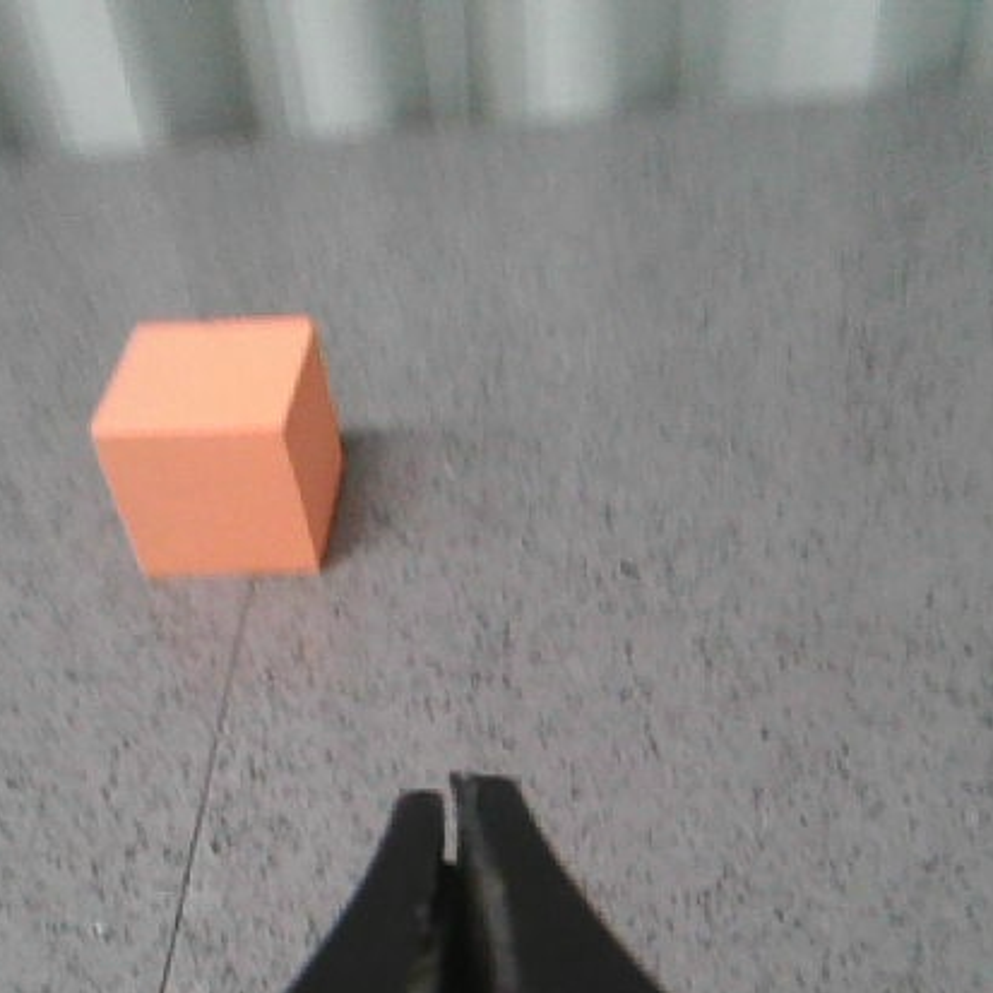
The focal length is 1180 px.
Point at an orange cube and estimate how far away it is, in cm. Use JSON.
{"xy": [212, 421], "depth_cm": 35.8}
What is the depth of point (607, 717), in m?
0.34
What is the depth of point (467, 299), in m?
0.51
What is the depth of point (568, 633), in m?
0.36
